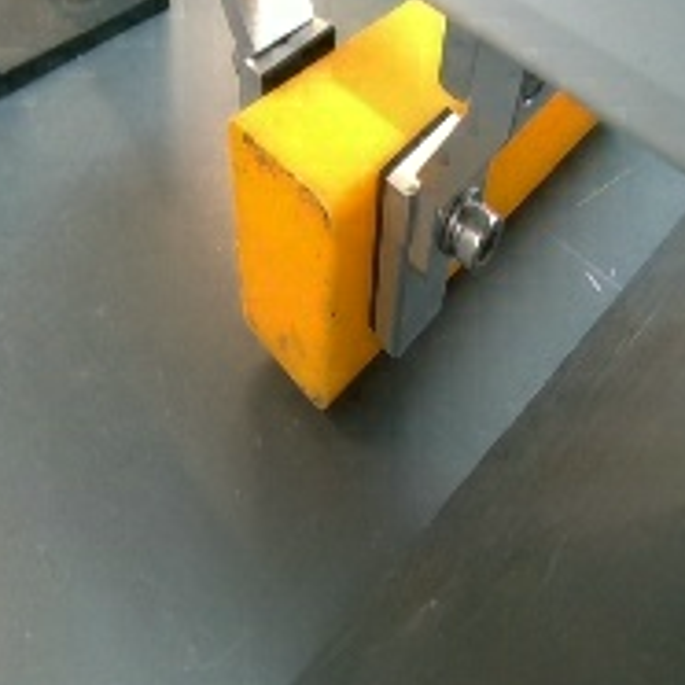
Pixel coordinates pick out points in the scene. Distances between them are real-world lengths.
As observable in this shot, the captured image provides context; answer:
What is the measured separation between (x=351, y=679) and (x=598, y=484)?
51 millimetres

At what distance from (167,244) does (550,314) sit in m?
0.12

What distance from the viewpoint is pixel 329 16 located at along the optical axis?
25.4 centimetres

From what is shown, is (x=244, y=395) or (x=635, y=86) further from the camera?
(x=244, y=395)

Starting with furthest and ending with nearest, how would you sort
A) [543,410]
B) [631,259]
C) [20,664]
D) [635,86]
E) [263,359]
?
[631,259]
[263,359]
[543,410]
[20,664]
[635,86]

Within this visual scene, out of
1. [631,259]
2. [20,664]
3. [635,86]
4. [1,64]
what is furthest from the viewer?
[1,64]

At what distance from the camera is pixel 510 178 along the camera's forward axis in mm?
174

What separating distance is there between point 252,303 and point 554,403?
0.254 ft

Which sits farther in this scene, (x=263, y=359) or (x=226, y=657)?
(x=263, y=359)

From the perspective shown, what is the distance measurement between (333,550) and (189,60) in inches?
6.74

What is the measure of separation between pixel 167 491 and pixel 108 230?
79mm

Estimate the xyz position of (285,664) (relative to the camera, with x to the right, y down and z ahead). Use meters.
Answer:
(-0.012, 0.051, 0.118)

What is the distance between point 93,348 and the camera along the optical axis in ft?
0.53

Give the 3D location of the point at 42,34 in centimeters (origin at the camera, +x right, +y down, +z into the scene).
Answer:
(-12.2, -9.4, 23.1)

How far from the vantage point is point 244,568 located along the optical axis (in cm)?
12.9

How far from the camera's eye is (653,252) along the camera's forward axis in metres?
0.18

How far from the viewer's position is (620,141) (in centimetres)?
21.3

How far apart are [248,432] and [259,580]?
3.0 centimetres

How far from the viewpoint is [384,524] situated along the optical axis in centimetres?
13.5

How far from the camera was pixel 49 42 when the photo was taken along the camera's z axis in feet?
0.75

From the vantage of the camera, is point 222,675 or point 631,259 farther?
point 631,259

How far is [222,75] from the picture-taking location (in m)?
0.23

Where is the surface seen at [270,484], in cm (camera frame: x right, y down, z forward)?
(-1.8, 2.6, 14.0)
